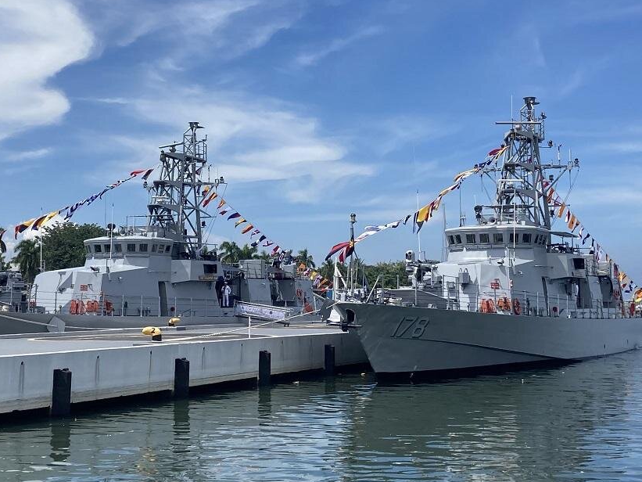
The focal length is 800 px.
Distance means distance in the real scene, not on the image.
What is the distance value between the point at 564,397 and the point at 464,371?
6036mm

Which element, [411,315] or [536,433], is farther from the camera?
[411,315]

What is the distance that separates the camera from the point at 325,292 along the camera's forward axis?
204 feet

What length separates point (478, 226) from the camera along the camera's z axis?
40098 millimetres

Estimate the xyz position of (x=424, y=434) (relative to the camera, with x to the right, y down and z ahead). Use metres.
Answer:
(2.55, 4.79, 20.32)

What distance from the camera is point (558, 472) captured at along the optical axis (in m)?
16.3

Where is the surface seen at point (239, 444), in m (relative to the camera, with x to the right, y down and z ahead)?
(-1.88, 4.66, 18.67)

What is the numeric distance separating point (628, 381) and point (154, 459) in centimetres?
2270

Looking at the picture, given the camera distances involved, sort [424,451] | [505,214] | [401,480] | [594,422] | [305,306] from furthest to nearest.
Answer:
[305,306] > [505,214] > [594,422] > [424,451] > [401,480]

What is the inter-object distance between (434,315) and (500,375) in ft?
14.9

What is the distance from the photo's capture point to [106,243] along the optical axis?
43.5 meters

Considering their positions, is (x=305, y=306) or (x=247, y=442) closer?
(x=247, y=442)

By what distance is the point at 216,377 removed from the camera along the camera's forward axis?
27.7 metres

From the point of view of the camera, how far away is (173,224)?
1858 inches

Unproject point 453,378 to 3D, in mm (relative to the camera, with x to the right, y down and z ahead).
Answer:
(5220, 5421, 32359)

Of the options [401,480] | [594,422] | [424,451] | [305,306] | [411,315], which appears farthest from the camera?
[305,306]

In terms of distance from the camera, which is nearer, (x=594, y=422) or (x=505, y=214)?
(x=594, y=422)

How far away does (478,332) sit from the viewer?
33.4 m

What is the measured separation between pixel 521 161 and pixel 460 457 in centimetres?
3050

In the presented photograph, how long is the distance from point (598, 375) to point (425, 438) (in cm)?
1805

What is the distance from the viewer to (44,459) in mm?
16353

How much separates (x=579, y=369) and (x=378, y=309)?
12.2 m

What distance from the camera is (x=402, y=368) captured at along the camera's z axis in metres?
31.3
